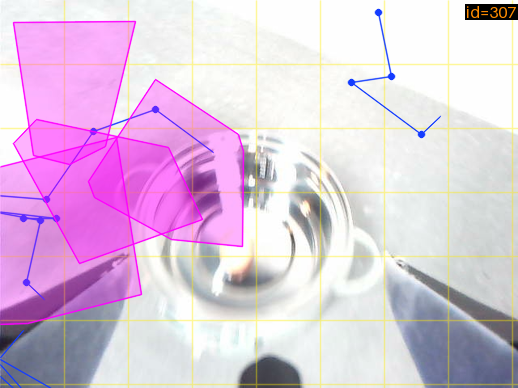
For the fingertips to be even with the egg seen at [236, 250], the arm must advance 32.6 cm.
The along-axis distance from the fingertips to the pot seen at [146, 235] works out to 23.6 cm.
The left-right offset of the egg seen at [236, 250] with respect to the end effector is 3.9 cm to the left.
